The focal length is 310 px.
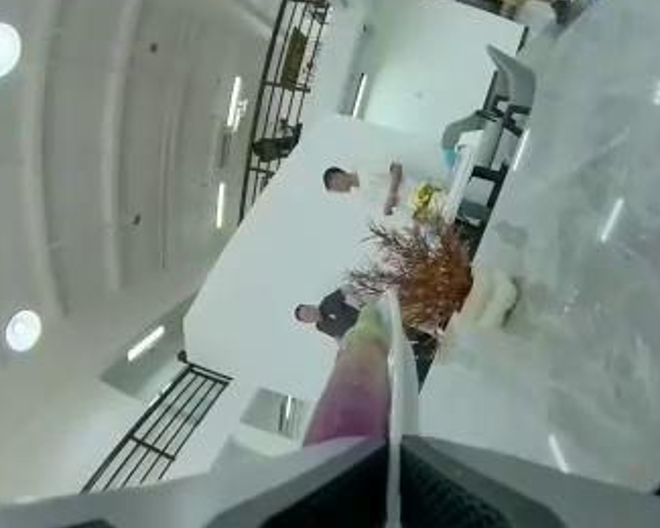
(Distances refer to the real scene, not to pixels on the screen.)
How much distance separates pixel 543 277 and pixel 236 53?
8.69m

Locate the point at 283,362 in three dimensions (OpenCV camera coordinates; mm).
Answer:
(-724, 1445, 4480)

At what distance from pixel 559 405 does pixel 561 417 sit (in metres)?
0.01

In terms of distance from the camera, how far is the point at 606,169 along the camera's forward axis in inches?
10.71

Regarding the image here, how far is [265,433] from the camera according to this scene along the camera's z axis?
13.617 feet

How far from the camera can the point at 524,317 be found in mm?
389

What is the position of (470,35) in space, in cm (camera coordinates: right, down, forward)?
(222.4, -409.8, 440.1)

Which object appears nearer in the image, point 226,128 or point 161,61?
point 161,61

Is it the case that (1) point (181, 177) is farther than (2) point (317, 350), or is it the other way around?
(1) point (181, 177)

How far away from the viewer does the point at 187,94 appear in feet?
20.47

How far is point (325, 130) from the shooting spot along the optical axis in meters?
3.23

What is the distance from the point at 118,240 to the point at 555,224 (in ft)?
24.46

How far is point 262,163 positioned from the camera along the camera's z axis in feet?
18.27

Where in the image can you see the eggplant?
[348, 390]

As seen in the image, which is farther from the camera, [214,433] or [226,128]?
[226,128]

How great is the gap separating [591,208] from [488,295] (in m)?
0.20

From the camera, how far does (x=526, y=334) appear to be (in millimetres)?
368

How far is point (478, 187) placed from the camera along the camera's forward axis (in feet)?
9.44
